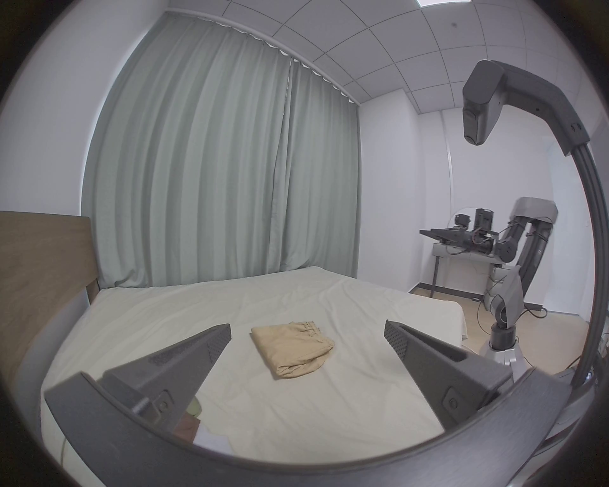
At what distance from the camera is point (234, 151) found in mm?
1165

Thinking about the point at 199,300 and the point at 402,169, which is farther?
the point at 402,169

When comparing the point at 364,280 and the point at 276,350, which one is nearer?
the point at 276,350

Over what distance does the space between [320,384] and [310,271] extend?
1317 mm

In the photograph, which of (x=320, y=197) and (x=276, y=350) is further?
(x=320, y=197)

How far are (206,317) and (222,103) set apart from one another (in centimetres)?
155.7

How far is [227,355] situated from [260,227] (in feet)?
3.725

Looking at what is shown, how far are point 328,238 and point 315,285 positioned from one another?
866mm

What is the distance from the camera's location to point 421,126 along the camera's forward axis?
2030 mm

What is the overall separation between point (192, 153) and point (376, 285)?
5.791 feet

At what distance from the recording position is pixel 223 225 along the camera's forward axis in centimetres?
121.2

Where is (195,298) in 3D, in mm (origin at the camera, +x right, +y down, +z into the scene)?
(-646, 325, 850)

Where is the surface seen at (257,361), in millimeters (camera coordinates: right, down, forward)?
(-154, 387, 459)

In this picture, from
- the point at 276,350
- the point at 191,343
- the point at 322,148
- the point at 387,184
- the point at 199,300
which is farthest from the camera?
the point at 387,184

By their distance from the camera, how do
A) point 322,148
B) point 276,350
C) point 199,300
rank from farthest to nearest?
point 322,148
point 199,300
point 276,350

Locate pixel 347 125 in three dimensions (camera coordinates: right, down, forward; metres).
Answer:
(0.619, -1.697, 1.997)

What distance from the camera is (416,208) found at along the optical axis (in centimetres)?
184.2

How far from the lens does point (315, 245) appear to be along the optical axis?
186.7cm

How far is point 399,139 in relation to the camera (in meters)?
1.803

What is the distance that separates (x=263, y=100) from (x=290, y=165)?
2.315ft

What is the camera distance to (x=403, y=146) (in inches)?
70.20

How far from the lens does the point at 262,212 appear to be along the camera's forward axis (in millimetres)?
1438

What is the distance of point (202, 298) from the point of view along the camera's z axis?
870mm
